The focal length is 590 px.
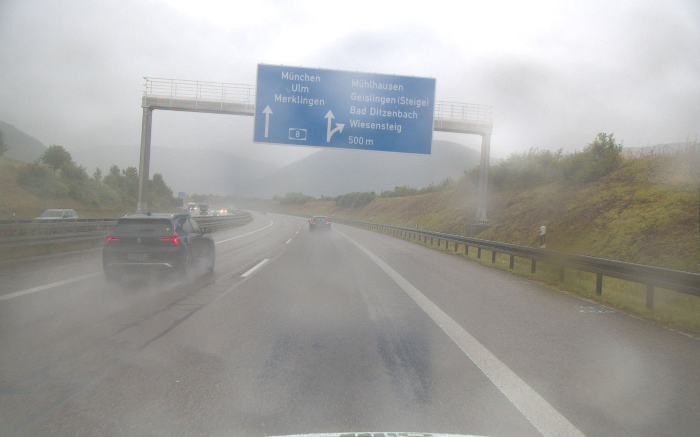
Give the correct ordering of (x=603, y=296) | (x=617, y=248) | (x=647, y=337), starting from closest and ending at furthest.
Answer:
(x=647, y=337), (x=603, y=296), (x=617, y=248)

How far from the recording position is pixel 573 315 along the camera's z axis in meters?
9.04

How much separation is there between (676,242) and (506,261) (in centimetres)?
549

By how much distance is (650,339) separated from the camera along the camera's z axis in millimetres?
7369

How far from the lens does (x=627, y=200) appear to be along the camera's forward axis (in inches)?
975

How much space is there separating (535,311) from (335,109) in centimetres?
2776

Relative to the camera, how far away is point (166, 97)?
3556 cm

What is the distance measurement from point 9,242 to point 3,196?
57.2 m

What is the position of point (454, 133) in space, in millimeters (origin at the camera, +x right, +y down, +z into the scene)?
(6064, -4756, 36107)

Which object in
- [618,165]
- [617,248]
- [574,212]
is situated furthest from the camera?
[618,165]

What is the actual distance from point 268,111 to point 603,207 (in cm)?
1970

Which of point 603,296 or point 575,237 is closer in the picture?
point 603,296

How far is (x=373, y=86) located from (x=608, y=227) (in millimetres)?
17812

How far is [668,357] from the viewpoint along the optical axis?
6.34m

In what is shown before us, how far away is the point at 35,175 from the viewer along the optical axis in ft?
258

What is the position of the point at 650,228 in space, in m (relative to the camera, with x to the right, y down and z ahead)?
(9.91, 0.43, 19.79)

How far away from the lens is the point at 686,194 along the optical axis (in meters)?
20.7

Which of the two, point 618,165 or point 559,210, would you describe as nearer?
point 559,210

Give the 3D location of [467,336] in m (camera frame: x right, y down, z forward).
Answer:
(1.42, 1.47, 7.45)

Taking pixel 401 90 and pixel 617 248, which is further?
pixel 401 90

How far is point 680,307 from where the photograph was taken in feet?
35.2

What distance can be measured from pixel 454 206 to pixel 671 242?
63.3 feet

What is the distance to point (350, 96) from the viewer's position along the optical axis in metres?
36.0
